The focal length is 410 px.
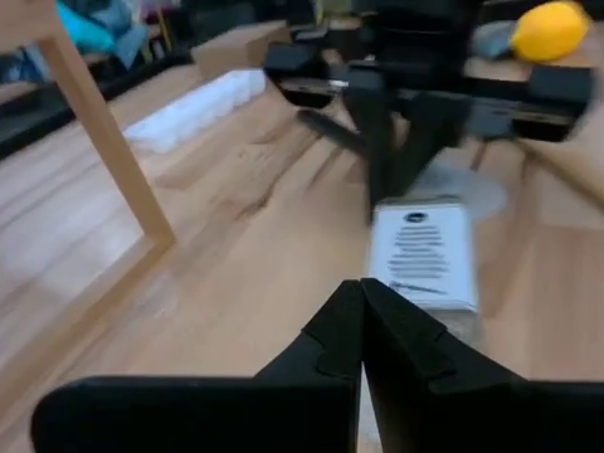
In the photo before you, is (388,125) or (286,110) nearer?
(388,125)

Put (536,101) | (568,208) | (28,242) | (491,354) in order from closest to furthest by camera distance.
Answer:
(491,354) → (536,101) → (568,208) → (28,242)

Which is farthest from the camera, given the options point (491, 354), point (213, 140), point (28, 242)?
point (213, 140)

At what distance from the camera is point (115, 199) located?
372 millimetres

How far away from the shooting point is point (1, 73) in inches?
45.73

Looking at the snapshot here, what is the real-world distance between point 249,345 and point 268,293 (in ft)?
0.114

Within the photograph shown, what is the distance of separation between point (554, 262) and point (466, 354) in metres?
0.166

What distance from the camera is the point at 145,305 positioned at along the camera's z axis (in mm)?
246

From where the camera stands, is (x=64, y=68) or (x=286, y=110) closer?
(x=64, y=68)

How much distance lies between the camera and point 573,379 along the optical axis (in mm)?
156

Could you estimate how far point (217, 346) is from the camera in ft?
0.676

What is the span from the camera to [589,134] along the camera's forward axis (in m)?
0.277

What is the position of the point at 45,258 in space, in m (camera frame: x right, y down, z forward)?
(-0.197, 0.025, 0.316)

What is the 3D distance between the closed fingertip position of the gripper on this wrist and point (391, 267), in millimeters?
58

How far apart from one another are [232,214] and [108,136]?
98 mm

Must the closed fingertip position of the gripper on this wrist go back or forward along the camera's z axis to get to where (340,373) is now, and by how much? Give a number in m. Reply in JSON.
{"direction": "back", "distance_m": 0.050}

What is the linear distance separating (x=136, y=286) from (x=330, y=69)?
18.4 centimetres

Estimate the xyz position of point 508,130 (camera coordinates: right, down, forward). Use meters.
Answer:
(0.124, -0.058, 0.240)

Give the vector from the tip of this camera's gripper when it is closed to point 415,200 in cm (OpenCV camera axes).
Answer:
(4.2, -3.3, 8.5)

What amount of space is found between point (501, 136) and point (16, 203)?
18.06 inches

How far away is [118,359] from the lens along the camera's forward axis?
215 millimetres

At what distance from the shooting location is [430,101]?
0.211 meters

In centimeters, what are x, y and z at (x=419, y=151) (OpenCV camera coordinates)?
(6.4, -4.1, 22.1)

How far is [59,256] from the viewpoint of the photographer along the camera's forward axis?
1.030 feet

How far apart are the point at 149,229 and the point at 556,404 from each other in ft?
0.933

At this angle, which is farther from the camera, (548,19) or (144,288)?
(548,19)

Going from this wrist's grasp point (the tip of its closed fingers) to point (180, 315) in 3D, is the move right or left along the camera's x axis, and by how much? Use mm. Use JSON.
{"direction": "left", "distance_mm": 81}
